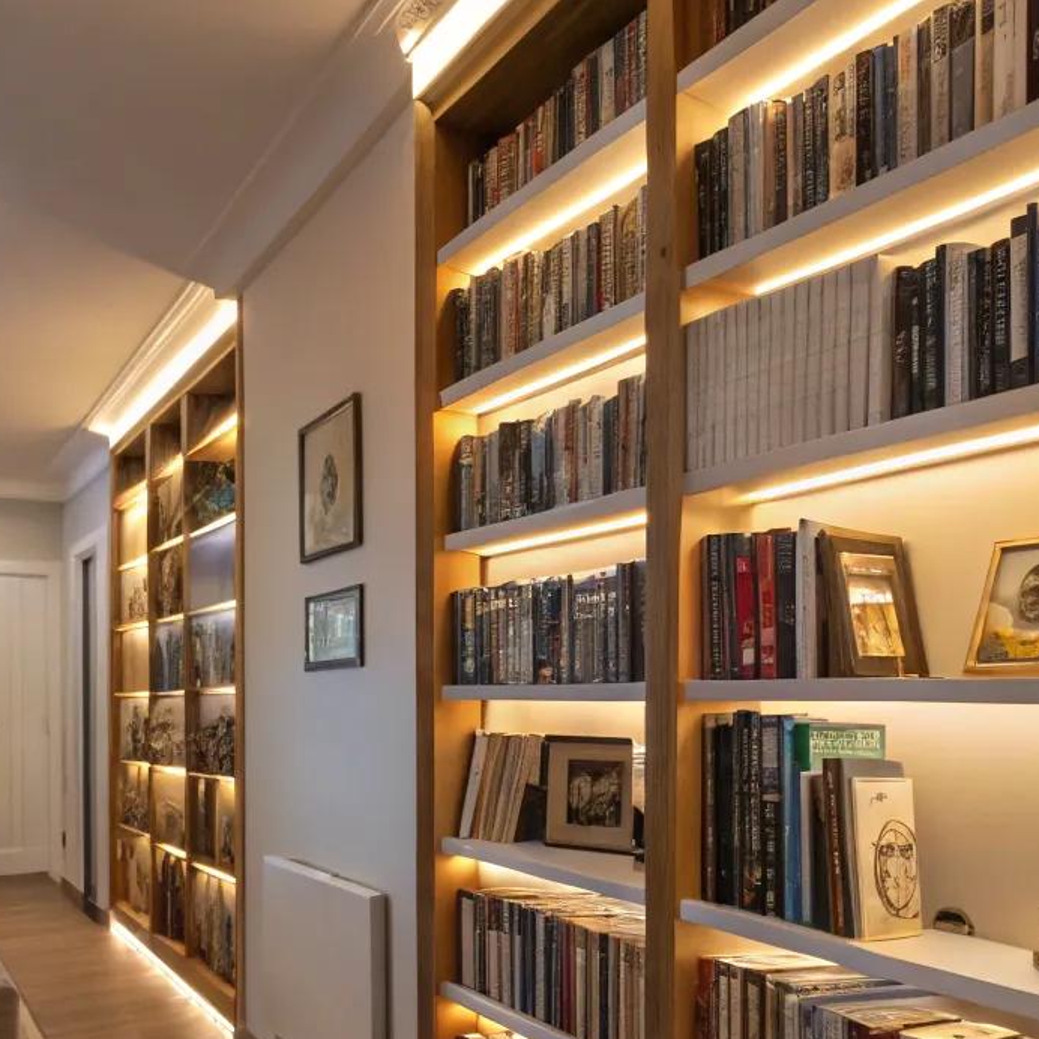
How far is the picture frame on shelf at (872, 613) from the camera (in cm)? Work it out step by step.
Opposite edges: (865, 535), (875, 678)
Actual size ≈ 20.6 cm
Size in the image = sqrt((875 - 865)^2 + (678 - 535)^2) = 143 px
Focal length ≈ 1160 px
Distance = focal length * actual size / size in the image = 1160 * 20.6 / 143 = 167.1 cm
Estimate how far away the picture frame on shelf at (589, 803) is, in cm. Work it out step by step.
Opposite edges: (589, 737), (589, 852)
Actual size ≈ 23.3 cm
Size in the image = 852 - 737 = 115 px
Distance = focal length * actual size / size in the image = 1160 * 23.3 / 115 = 235.0 cm
